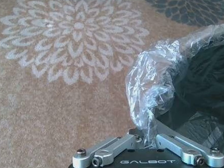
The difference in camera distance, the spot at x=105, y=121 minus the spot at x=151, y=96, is 333 millimeters.
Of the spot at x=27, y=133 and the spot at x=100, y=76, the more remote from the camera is the spot at x=100, y=76.
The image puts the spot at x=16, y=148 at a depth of 443 millimeters.
